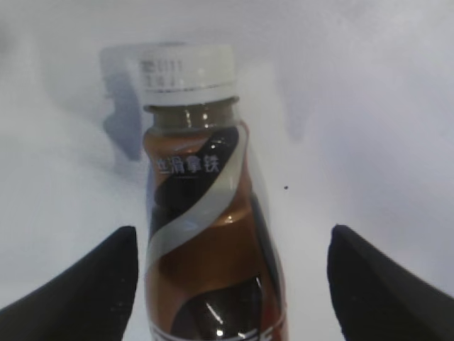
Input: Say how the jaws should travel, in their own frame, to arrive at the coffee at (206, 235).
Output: Left 0.4 inches; up 0.3 inches; back 0.0 inches.
